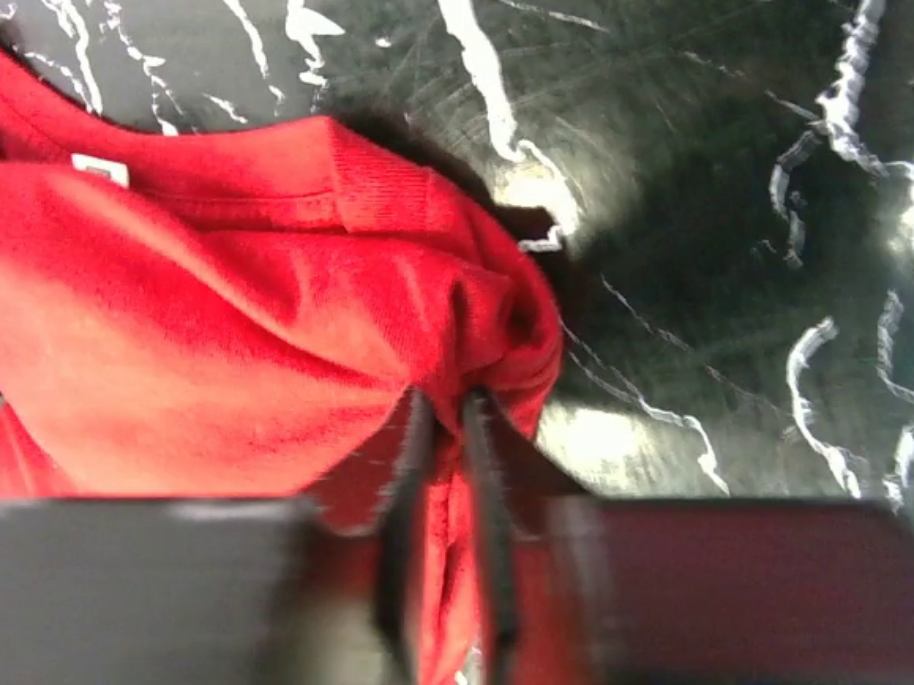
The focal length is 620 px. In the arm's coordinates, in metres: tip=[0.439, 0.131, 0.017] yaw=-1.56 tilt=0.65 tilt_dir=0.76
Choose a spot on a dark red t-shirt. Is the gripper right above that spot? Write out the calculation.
Dark red t-shirt: pixel (212, 322)
Where the gripper would land: (461, 379)
Error right in the image ≈ -0.053 m
Error up in the image ≈ 0.016 m
Image right, in the arm's axes = (cos(yaw), sin(yaw)) = (cos(-1.56), sin(-1.56)) = (0.011, -1.000)
Image up, in the arm's axes = (-sin(yaw), cos(yaw)) = (1.000, 0.011)
Move = error right × image right + error up × image up = -0.053 × (0.011, -1.000) + 0.016 × (1.000, 0.011) = (0.015, 0.053) m
Goal = tip + move = (0.439, 0.131) + (0.015, 0.053) = (0.454, 0.184) m
Distance to move = √(0.015² + 0.053²) = 0.055 m
Lined up (within 0.02 m)? 0.055 ≥ 0.02, so no
